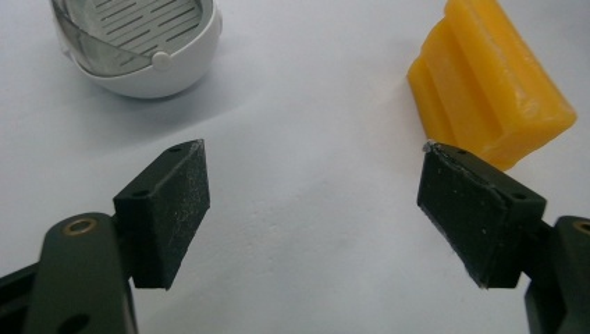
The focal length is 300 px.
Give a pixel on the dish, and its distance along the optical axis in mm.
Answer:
(142, 43), 187 mm

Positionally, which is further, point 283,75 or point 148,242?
point 283,75

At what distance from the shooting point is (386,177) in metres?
0.191

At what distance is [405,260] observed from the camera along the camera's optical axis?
0.539 feet

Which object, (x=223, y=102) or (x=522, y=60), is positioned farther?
(x=223, y=102)

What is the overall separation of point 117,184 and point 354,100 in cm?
16.5

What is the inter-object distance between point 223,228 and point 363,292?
0.263ft

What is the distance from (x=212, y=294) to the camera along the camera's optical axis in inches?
5.70

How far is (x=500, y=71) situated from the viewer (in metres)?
0.152

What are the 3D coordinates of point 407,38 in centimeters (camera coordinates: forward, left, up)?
(27.5, -10.2, 11.8)

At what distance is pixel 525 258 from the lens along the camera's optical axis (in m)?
0.073

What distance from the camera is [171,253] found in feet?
0.267

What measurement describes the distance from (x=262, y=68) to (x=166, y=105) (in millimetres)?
76

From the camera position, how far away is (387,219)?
0.176m

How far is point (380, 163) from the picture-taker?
0.197 m

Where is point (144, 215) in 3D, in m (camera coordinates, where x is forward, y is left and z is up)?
(0.072, 0.036, -0.011)

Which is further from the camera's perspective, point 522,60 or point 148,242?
point 522,60

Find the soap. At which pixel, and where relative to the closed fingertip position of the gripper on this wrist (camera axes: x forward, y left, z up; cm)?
(489,78), offset (4.8, -9.6, 4.2)

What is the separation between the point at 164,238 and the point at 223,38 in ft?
0.691
